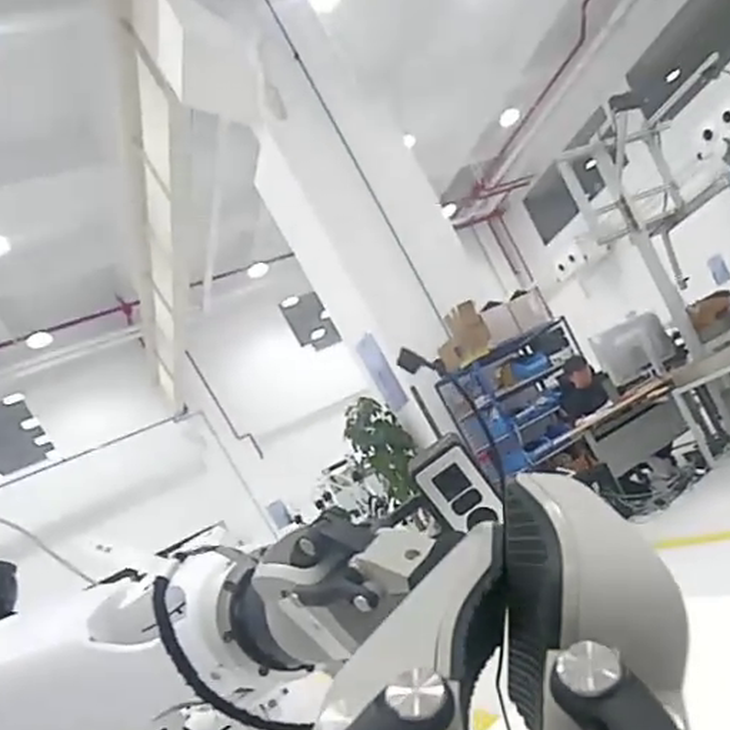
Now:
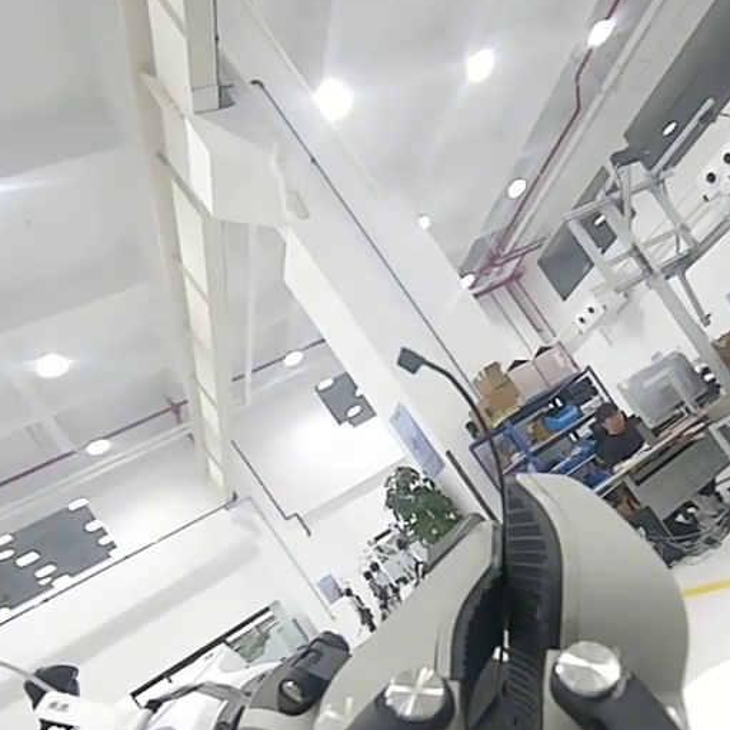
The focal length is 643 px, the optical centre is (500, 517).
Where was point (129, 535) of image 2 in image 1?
[68, 437]
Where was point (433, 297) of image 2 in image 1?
[412, 224]
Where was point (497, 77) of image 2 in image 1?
out of view
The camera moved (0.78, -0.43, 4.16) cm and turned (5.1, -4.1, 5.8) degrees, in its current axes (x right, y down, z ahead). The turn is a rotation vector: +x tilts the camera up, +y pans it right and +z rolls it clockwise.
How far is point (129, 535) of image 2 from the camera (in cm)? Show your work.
In image 1: (68, 437)
Lens distortion: small
Corrected for the turn = (68, 437) rotated by (-5.1, 4.1, -5.8) degrees = (131, 536)
Disparity in x = 131 - 129 = 2 px, too small to triangulate
Depth ~ 585.3 cm
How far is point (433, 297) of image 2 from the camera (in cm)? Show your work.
In image 1: (412, 224)
Lens distortion: small
Corrected for the turn = (412, 224) rotated by (-5.1, 4.1, -5.8) degrees = (436, 300)
Disparity in x = 436 - 433 = 3 px, too small to triangulate
Depth ~ 366.0 cm
